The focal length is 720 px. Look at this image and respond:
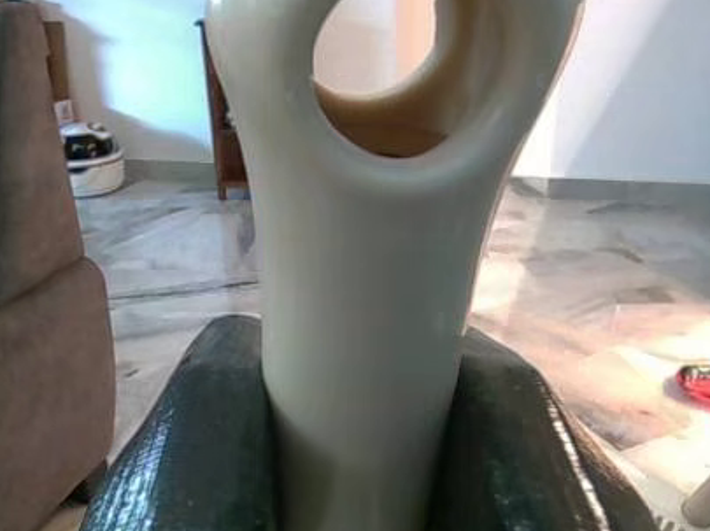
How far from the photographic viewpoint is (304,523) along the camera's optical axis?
78 mm

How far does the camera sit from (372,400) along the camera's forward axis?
67 mm

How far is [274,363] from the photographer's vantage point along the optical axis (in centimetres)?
7.1

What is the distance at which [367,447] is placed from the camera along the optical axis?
71 mm

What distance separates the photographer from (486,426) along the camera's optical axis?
7.2 cm

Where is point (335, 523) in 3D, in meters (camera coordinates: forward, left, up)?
(0.077, 0.002, -0.028)

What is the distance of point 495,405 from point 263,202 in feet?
0.10

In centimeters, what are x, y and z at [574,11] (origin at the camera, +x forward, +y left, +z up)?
(6.8, -2.0, 2.3)

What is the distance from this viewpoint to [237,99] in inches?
2.46

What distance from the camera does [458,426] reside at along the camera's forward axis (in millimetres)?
74

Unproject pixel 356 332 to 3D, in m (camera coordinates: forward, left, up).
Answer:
(0.064, 0.000, -0.006)

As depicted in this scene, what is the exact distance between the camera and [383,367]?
6.6cm

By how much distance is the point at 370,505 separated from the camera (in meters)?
0.08
